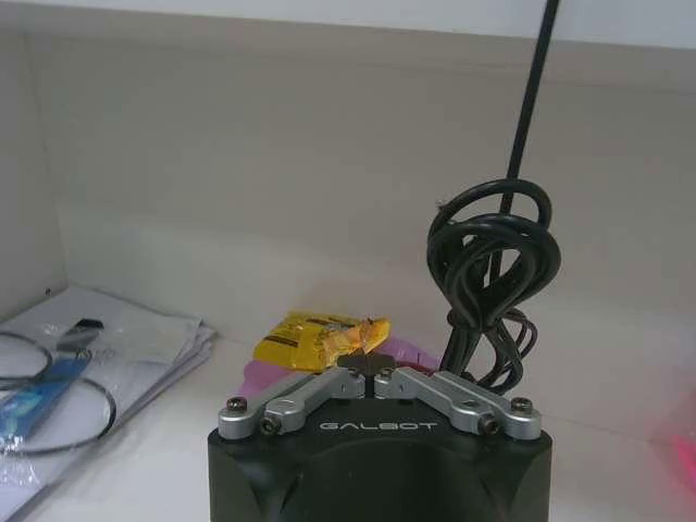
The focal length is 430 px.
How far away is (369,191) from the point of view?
1.396 feet

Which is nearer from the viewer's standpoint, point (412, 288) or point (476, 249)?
point (476, 249)

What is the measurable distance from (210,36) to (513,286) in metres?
0.238

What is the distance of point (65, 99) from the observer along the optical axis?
0.479m

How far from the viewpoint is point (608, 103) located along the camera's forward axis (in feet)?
1.132

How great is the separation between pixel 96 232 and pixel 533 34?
548mm

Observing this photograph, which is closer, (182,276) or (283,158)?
(283,158)

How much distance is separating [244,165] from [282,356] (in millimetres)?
204

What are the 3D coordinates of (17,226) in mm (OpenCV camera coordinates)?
(-385, -44, 498)

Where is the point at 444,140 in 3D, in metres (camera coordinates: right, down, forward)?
(0.092, -0.113, 0.389)

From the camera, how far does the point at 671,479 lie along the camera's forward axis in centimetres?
39.4

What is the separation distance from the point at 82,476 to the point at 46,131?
0.396 m

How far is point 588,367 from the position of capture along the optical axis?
0.430 m

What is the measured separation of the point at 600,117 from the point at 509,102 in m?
0.074

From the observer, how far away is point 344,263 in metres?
0.460

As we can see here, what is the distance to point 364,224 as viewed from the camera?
438 millimetres

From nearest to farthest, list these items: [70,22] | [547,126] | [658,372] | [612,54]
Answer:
[612,54] → [70,22] → [547,126] → [658,372]

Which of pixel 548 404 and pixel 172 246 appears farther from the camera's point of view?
pixel 172 246

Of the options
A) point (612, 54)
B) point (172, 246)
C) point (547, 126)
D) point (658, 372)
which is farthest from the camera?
point (172, 246)

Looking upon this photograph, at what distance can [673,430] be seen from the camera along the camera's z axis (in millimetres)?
427

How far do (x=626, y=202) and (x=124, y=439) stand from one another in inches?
19.28

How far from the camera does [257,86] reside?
1.365 ft

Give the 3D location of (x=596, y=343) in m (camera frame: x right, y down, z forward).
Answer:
(0.250, 0.078, 0.419)
